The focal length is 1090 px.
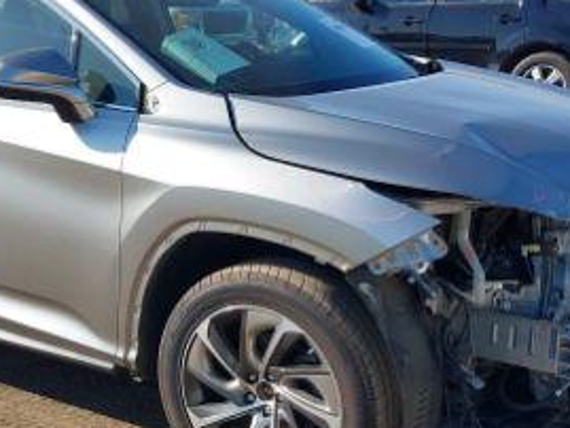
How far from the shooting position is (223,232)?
3481mm

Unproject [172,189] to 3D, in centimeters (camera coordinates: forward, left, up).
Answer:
(355, 37, 8)

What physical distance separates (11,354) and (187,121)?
1.90m

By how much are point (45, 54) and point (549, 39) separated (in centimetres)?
874

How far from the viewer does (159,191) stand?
11.7 feet

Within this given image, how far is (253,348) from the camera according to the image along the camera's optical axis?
3504 millimetres

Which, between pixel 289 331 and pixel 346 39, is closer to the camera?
pixel 289 331

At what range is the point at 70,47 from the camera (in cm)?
393

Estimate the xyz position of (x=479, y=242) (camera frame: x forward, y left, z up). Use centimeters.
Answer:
(353, -61, -9)

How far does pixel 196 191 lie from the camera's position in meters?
3.50

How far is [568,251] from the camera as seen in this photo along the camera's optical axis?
3.43m

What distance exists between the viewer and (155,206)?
3588 mm

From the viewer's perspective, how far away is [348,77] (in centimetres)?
424

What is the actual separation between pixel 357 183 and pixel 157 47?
996mm

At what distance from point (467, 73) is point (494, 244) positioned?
135cm

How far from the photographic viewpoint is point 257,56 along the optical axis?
4137 mm

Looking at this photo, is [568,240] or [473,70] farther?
[473,70]

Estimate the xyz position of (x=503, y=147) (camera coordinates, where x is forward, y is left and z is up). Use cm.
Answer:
(352, -68, 21)

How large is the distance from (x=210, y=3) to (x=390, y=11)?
28.2 feet

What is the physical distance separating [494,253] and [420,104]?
63 cm

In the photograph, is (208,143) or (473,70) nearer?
(208,143)
